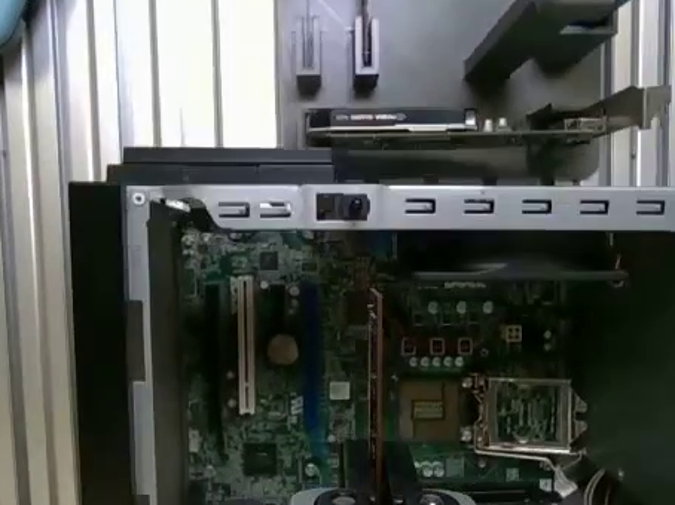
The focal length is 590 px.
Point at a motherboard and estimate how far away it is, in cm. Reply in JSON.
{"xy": [320, 345], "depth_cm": 37.9}
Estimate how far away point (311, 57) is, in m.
0.361
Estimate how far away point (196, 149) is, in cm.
24.6
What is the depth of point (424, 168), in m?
0.384
